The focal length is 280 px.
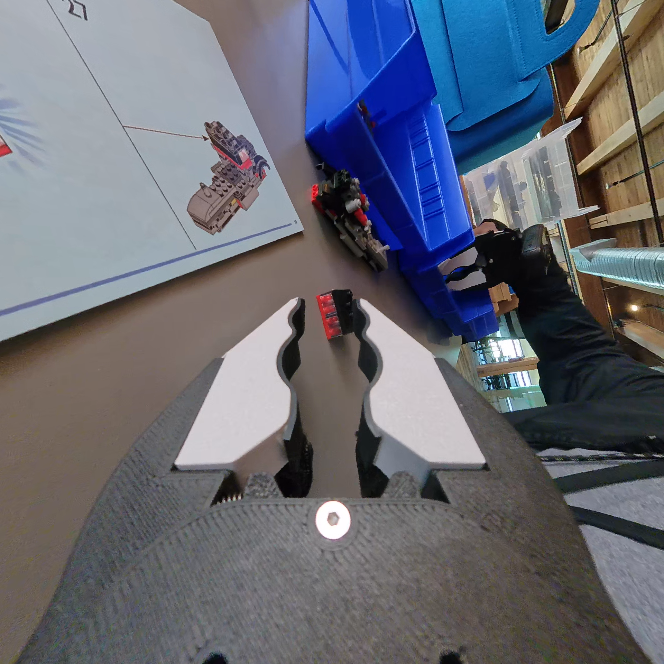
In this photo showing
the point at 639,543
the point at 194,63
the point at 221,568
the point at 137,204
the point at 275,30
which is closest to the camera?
the point at 221,568

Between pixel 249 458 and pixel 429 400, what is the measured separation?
1.96 inches

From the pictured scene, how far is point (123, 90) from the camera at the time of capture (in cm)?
11.0

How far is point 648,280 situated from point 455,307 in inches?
176.56

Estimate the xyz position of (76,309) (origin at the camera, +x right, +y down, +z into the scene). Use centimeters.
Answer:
(-7.5, -0.7, 8.2)

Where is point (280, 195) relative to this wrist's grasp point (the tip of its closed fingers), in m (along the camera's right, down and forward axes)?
(-0.035, -0.076, 0.035)

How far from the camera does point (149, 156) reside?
0.113 m

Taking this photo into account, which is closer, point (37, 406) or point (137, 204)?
point (37, 406)

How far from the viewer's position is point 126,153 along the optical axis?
0.105 m

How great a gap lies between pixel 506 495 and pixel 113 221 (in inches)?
5.42

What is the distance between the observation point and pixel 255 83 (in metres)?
0.194

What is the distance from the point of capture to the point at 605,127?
4.853m

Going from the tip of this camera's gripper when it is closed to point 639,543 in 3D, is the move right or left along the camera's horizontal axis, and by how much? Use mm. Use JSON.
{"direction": "right", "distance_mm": 223}

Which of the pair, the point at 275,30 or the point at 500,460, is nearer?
the point at 500,460

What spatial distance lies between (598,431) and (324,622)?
43.4 cm

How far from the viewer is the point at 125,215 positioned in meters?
0.100

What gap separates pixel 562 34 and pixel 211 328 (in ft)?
2.132

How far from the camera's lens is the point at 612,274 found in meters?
4.077

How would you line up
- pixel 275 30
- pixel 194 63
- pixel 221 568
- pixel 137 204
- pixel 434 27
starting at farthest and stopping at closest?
pixel 434 27 → pixel 275 30 → pixel 194 63 → pixel 137 204 → pixel 221 568

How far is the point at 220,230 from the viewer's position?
0.136m

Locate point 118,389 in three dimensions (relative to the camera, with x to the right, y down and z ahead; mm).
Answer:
(-67, 18, 87)

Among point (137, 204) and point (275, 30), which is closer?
point (137, 204)

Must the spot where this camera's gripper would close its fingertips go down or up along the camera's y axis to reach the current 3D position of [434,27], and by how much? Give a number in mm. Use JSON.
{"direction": "up", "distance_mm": 498}

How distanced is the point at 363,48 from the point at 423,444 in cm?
29.1

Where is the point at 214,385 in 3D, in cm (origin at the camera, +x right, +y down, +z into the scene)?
(-3.5, 1.6, 8.4)

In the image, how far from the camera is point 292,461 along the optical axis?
0.138m

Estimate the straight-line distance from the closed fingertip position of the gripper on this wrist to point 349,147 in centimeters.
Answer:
16.0
